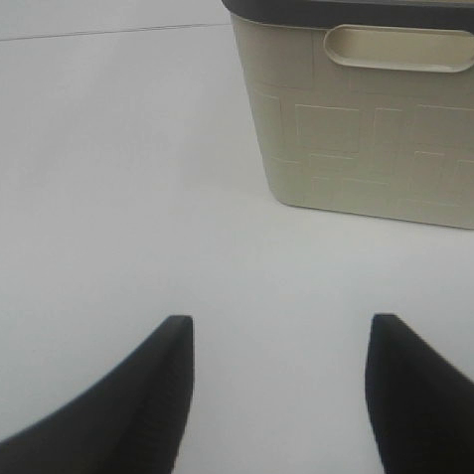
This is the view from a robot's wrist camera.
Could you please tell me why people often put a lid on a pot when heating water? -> A lid keeps the heat in, so the water boils faster.
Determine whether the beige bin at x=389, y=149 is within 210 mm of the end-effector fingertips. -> Nope
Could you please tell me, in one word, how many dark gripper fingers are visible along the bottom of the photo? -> Two
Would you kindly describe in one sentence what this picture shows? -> A beige plastic bin with a dark rim and a cut-out handle sits on a plain, pale surface, with two dark, blurry gripper fingers in the foreground.
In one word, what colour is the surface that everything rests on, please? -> White
